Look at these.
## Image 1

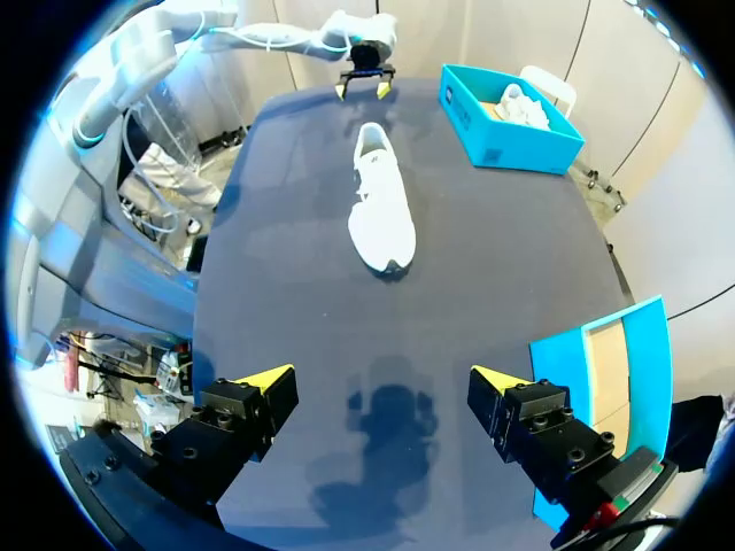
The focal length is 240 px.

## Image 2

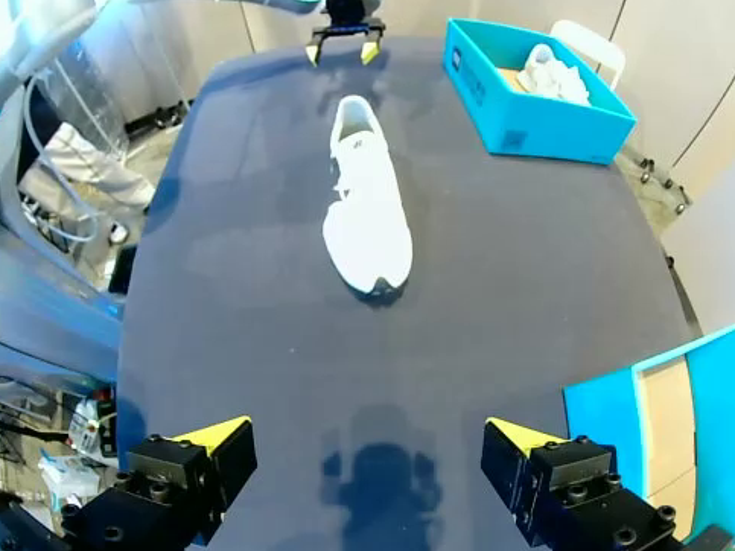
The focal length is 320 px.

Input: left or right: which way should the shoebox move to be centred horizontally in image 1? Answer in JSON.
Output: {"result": "left"}
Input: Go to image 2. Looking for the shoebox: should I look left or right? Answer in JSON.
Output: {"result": "right"}
